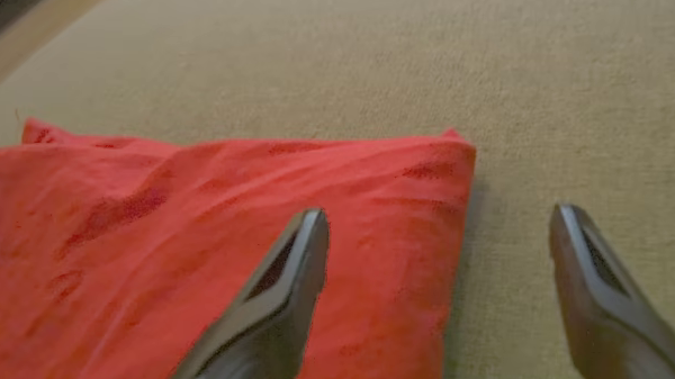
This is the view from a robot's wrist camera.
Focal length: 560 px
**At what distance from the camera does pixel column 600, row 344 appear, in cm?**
7.8 centimetres.

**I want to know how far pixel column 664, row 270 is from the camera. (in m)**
0.146 metres.

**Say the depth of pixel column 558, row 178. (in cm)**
18.0 centimetres.

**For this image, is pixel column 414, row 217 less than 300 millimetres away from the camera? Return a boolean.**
True

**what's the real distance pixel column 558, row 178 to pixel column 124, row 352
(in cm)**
14.6 centimetres.

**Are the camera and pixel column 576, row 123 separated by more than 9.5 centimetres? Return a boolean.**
True

